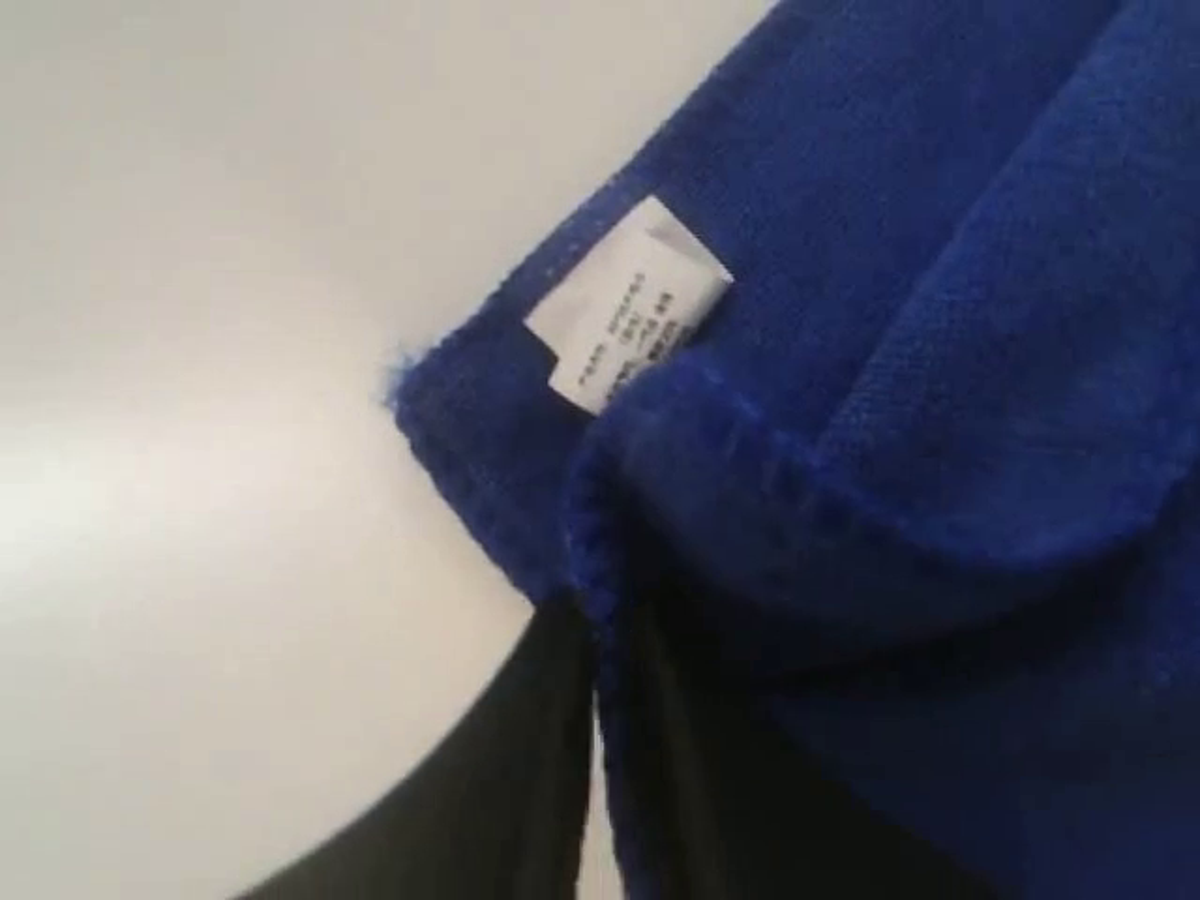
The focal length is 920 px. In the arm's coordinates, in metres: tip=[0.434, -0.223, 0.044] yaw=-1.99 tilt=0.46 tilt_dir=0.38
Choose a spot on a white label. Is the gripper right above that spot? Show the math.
White label: at (630, 310)
Where the gripper would land: (649, 616)
Gap right in the image ≈ -0.002 m
Gap up in the image ≈ 0.045 m
Image right, in the arm's axes = (cos(yaw), sin(yaw)) = (cos(-1.99), sin(-1.99)) = (-0.407, -0.913)
Image up, in the arm's axes = (-sin(yaw), cos(yaw)) = (0.913, -0.407)
Move = gap right × image right + gap up × image up = -0.002 × (-0.407, -0.913) + 0.045 × (0.913, -0.407) = (0.042, -0.016) m
Target = tip + move = (0.434, -0.223) + (0.042, -0.016) = (0.476, -0.239) m
Distance to move = √(0.042² + (-0.016)²) = 0.045 m
Lined up (within 0.02 m)? 0.045 ≥ 0.02, so no
